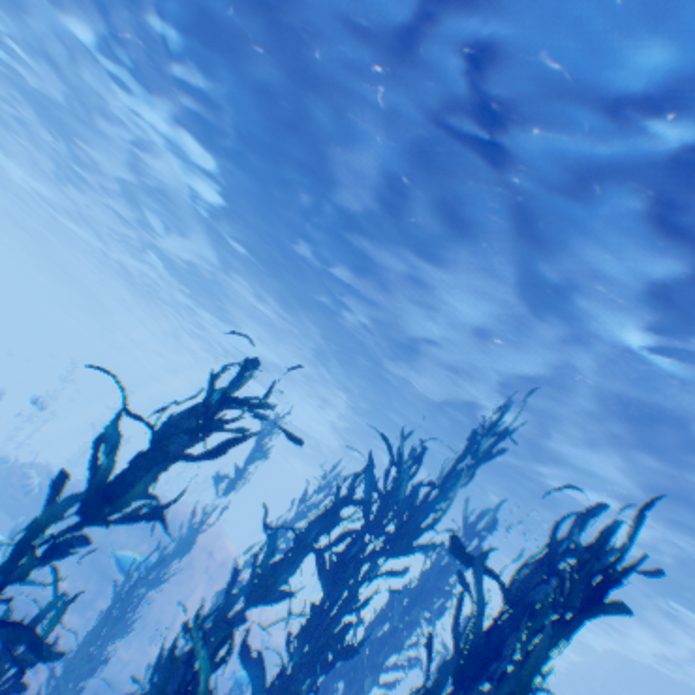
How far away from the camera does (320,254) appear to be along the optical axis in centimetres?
1615

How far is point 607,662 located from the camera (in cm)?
3057

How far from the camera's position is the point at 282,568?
6.38m

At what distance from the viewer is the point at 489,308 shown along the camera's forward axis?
42.4 ft

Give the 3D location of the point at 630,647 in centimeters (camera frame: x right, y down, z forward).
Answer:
(1410, 1495, 2924)

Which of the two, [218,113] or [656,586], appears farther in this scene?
[656,586]

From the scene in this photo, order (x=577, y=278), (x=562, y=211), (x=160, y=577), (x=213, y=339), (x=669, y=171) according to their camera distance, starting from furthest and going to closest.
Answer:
(x=213, y=339) → (x=160, y=577) → (x=577, y=278) → (x=562, y=211) → (x=669, y=171)

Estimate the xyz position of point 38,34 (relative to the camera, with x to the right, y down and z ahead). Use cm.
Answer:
(-824, -834, 1650)

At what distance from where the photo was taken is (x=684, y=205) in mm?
7881

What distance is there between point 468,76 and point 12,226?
157 ft

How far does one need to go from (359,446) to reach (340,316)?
1437cm

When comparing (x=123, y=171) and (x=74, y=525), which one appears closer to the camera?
(x=74, y=525)

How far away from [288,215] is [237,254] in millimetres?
5190

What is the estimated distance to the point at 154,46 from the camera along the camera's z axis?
43.2 feet

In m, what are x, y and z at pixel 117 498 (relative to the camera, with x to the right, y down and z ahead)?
(-1.91, 1.27, 5.03)

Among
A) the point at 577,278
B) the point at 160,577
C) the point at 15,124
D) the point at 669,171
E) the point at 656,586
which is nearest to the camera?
the point at 669,171

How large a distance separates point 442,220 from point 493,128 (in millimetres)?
2723

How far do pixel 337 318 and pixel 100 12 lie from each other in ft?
32.5

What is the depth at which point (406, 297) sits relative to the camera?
49.1 ft

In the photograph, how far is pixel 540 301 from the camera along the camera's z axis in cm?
1155

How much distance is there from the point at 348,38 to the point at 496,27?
8.77 ft

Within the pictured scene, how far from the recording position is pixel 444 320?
1464 cm

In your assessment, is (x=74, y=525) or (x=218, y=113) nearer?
(x=74, y=525)
